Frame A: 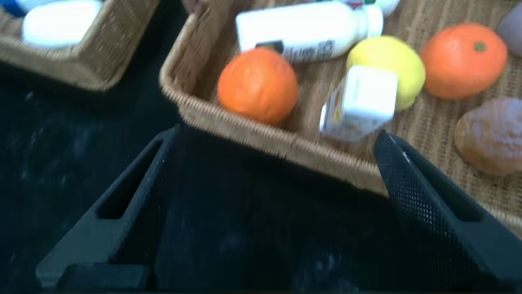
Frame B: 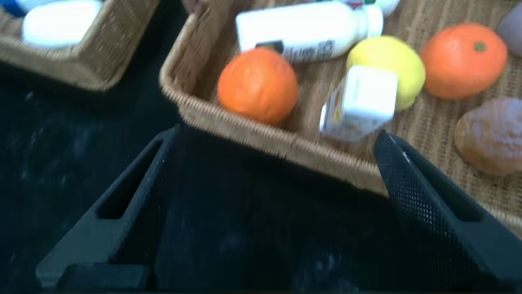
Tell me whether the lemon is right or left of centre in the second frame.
right
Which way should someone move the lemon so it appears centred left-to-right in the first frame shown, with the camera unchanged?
left
